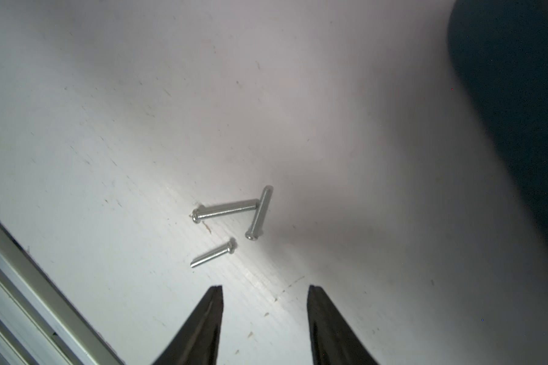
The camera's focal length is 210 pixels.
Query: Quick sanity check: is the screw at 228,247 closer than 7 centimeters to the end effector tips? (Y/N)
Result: Y.
